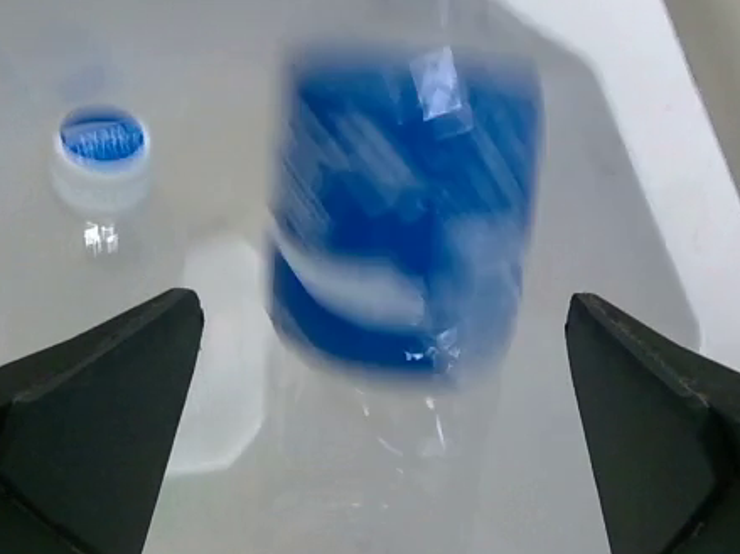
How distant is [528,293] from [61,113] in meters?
0.345

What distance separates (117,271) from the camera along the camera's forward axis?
394 mm

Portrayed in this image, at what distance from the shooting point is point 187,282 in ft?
1.349

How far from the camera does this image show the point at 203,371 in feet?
1.351

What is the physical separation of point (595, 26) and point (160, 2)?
364 millimetres

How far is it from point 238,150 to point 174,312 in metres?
0.309

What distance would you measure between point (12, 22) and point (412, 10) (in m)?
0.266

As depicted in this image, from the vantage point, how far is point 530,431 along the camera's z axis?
0.504 metres

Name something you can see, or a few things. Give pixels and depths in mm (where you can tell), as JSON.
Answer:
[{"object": "blue-capped bottle", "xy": [100, 142], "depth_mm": 385}, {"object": "blue label", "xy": [400, 219]}]

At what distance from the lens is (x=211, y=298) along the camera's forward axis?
1.365 ft

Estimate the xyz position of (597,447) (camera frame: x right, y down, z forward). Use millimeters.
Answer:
(44, 33, 127)

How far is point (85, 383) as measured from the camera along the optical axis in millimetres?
101

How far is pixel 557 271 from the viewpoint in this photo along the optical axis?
1.717 feet

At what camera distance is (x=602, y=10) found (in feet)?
1.846

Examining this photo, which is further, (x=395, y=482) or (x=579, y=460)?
(x=579, y=460)

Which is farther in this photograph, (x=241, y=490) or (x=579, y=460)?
(x=579, y=460)

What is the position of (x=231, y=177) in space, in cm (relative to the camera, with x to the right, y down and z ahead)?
(-8.8, -6.4, 42.6)

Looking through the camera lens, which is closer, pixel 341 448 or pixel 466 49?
pixel 341 448
